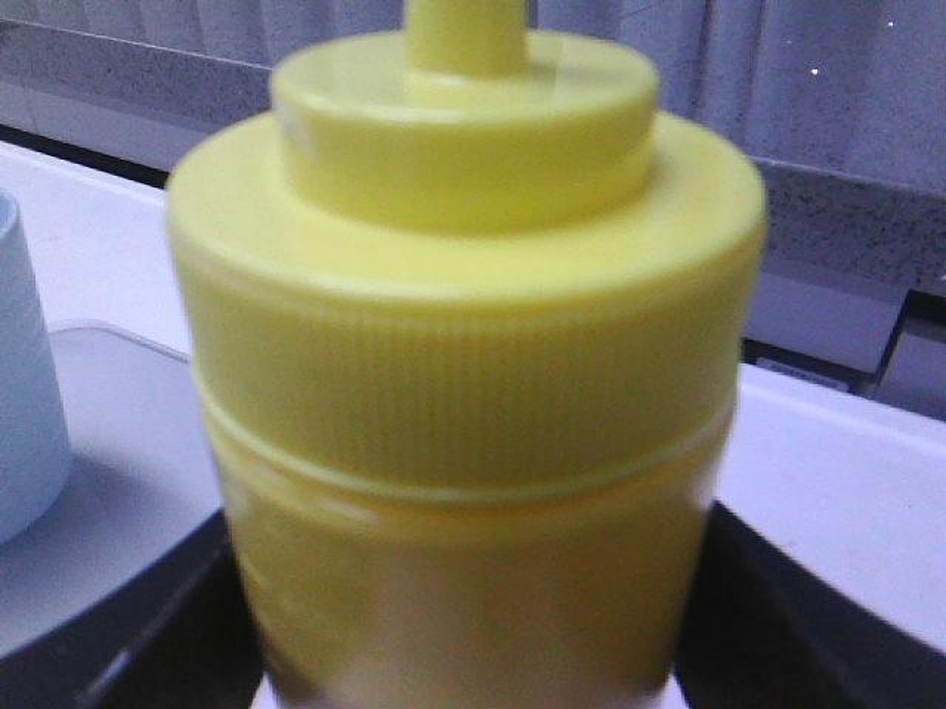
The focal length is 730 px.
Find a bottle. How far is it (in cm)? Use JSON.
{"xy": [467, 266], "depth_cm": 5.8}
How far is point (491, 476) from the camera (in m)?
0.062
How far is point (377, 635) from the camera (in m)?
0.073
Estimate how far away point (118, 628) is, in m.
0.071
